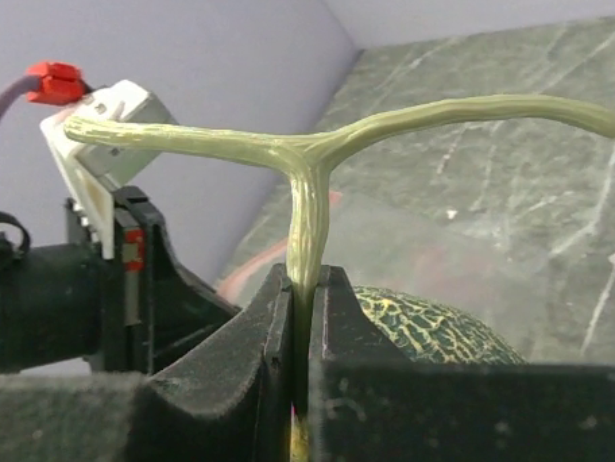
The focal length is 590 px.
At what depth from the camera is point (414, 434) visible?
0.03 metres

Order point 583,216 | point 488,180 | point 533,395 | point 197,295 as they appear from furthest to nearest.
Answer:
point 488,180, point 583,216, point 197,295, point 533,395

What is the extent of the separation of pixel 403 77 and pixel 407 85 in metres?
0.02

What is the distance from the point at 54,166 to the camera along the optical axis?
690mm

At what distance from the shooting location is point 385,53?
2.847ft

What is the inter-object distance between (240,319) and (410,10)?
772mm

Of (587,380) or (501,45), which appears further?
(501,45)

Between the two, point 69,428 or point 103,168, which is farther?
point 103,168

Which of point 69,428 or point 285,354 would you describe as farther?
point 285,354

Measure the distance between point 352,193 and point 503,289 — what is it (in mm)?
266

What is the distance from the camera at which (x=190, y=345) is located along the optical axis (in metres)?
0.33

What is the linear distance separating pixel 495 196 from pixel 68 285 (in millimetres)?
423

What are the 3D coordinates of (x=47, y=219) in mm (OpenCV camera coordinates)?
(-301, -14, 694)

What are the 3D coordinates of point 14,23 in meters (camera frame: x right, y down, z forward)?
(-0.320, -0.227, 0.643)

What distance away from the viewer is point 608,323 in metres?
0.43

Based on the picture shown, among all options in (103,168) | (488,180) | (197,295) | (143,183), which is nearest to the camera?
(103,168)

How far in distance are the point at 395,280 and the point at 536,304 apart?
155 millimetres

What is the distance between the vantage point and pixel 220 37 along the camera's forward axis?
0.80 metres

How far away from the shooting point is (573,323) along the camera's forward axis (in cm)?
44.8

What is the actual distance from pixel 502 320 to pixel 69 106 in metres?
0.38

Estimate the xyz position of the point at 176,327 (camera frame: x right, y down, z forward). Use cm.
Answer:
(-7.0, 5.1, 31.8)

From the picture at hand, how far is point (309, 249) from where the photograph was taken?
12.7 cm

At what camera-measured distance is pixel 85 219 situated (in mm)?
282
